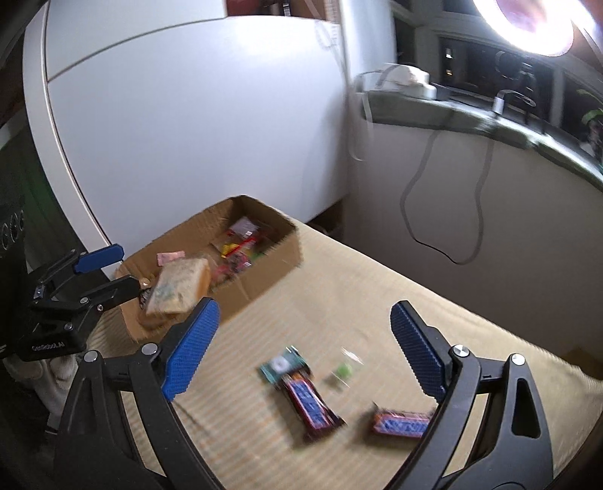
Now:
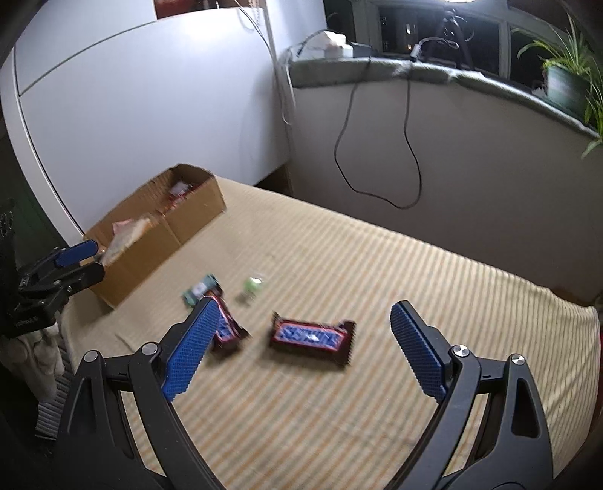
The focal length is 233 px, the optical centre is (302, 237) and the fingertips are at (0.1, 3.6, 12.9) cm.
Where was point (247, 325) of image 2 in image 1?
[339, 412]
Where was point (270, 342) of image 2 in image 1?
[368, 432]
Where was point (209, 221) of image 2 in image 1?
[283, 275]
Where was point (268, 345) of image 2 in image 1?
[362, 432]
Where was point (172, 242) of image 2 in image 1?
[239, 297]
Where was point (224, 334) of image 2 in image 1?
[316, 420]
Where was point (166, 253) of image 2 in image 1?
[232, 309]
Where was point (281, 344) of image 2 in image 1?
[379, 434]
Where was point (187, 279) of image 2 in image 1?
[263, 348]
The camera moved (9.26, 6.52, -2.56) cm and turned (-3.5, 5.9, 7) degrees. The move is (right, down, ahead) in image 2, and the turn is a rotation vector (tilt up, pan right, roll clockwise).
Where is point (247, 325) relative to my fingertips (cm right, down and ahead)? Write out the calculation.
Same point in image 1: (339, 412)
Lens distortion: too large to triangulate
Estimated depth ≈ 22.0 cm
Right of the camera ≈ -5.7 cm
Down from the camera ≈ 9.0 cm
From the fingertips = (right, down, depth) − fingertips = (-5.7, 9.0, 22.0) − (0.1, 3.6, 12.9) = (-5.8, 5.4, 9.1) cm
Between the fingers? no
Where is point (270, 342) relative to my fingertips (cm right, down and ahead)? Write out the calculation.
Same point in image 1: (368, 432)
Lens distortion: too large to triangulate
Estimated depth ≈ 19.3 cm
Right of the camera ≈ -2.9 cm
Down from the camera ≈ 9.5 cm
From the fingertips = (right, down, depth) − fingertips = (-2.9, 9.5, 19.3) − (0.1, 3.6, 12.9) = (-3.0, 5.9, 6.4) cm
Between the fingers? no
